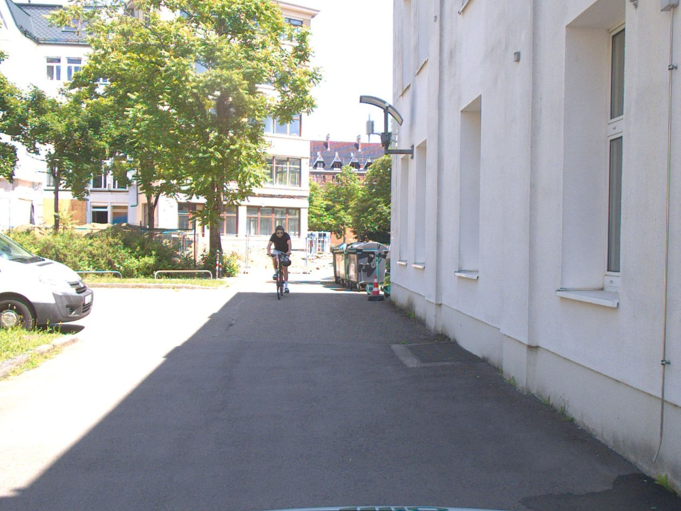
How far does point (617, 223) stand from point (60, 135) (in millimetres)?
23133

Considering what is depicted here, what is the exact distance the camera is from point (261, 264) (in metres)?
45.3

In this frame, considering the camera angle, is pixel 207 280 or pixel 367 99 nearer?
pixel 367 99

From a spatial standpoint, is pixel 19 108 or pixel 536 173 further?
pixel 19 108

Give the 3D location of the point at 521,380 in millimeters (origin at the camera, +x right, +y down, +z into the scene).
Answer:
(1854, 1221, 7011)

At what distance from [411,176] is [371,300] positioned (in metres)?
4.21

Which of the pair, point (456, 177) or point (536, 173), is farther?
point (456, 177)

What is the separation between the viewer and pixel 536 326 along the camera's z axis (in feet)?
22.0

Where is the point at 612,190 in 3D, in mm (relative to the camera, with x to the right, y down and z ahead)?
(2401, -542, 6016)

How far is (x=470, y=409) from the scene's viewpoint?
6.30 meters

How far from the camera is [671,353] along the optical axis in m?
4.30

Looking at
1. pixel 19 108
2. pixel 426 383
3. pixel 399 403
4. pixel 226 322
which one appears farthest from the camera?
pixel 19 108

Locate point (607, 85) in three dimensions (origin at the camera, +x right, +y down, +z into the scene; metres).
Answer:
(2.39, -1.45, 6.10)

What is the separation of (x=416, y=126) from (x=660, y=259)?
31.6ft

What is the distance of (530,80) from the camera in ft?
22.1

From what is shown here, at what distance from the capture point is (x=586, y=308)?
5.61 meters

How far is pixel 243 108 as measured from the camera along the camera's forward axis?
26596mm

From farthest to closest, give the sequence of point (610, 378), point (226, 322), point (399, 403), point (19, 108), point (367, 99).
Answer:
point (19, 108) → point (367, 99) → point (226, 322) → point (399, 403) → point (610, 378)

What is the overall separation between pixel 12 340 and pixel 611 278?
7593 mm

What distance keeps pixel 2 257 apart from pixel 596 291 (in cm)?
877

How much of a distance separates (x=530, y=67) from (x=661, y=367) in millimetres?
3380

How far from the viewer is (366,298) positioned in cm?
1795

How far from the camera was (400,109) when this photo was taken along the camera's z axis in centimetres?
1610
